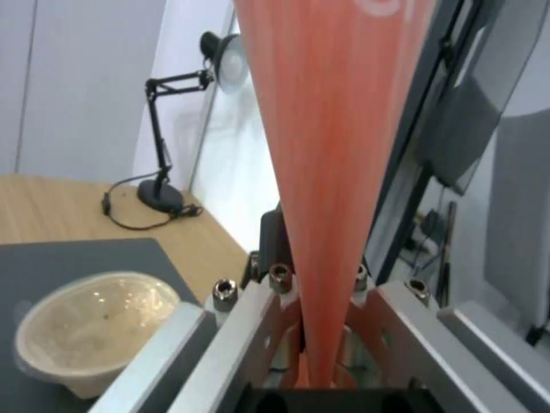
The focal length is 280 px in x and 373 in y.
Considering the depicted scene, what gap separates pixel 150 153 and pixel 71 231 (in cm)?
65.4

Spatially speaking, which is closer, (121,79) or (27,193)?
(27,193)

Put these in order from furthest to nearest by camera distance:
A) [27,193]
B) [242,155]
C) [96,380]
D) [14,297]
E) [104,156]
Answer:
1. [104,156]
2. [242,155]
3. [27,193]
4. [14,297]
5. [96,380]

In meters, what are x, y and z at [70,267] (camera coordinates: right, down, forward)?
(-0.411, 0.091, 0.550)

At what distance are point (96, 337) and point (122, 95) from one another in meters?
0.975

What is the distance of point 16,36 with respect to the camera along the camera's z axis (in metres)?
0.869

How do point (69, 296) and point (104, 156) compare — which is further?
point (104, 156)

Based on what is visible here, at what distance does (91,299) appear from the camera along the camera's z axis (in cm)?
43.9

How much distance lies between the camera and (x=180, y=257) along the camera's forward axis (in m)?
0.737

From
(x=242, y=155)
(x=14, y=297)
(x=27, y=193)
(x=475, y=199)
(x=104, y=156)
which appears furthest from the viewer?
(x=475, y=199)

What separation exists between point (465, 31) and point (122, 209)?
0.944 meters

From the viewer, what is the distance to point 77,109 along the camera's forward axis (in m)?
1.069

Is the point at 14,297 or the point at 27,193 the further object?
the point at 27,193

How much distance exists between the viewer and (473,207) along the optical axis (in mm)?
2234

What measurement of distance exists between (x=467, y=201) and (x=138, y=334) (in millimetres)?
2572

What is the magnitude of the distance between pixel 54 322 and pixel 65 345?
28mm

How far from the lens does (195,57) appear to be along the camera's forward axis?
1.075 meters

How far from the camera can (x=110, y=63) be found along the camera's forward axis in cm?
109.5

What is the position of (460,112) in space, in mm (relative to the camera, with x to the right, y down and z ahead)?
(369, -140, 549)

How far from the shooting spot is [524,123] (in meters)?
1.271

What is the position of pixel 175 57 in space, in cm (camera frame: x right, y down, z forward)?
(-41.6, -46.3, 114.4)

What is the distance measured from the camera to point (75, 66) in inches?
39.80

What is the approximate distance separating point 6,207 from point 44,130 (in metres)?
0.548
